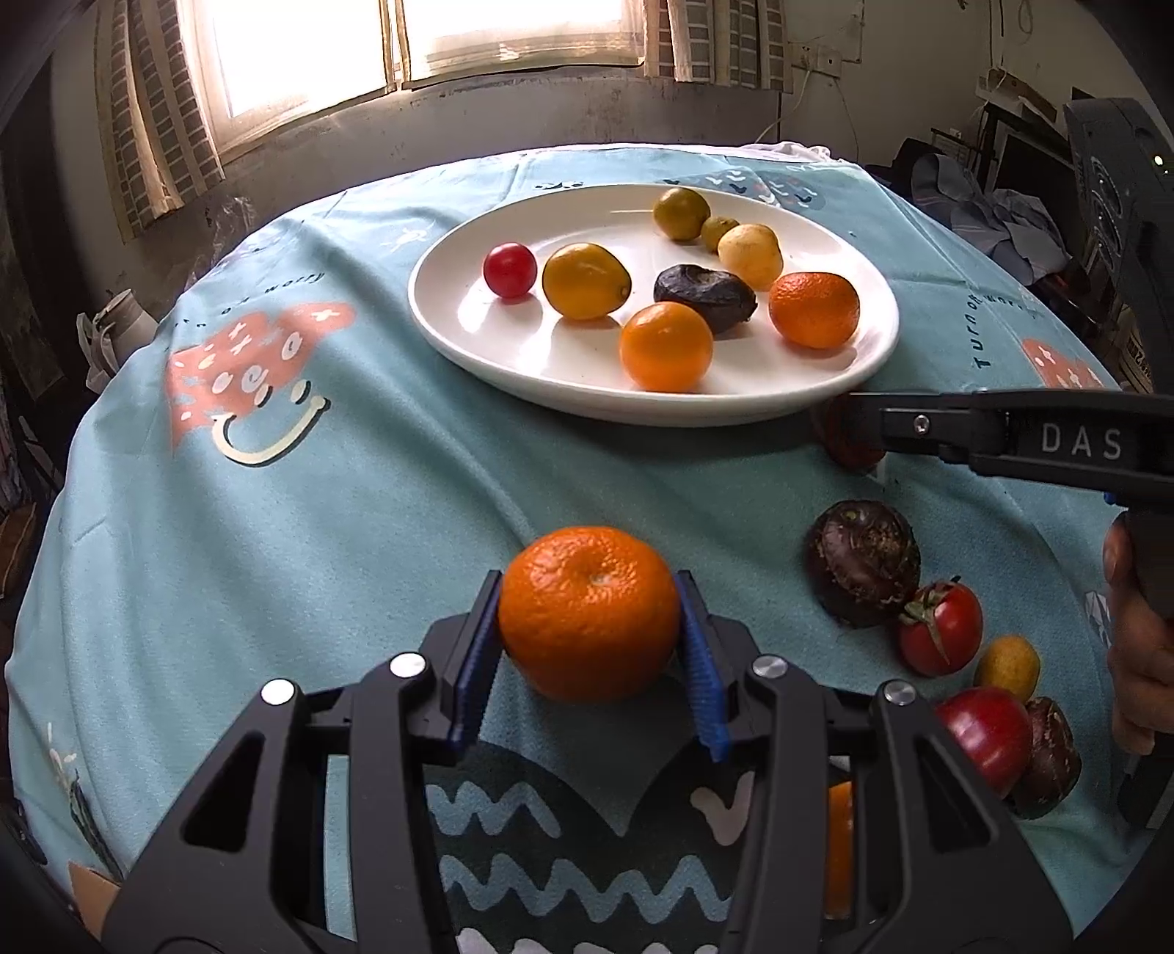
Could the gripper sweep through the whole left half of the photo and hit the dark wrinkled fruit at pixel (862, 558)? no
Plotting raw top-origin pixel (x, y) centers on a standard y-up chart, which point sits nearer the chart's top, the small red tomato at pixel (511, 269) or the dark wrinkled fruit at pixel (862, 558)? the dark wrinkled fruit
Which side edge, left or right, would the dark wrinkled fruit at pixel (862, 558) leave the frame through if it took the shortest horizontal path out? right
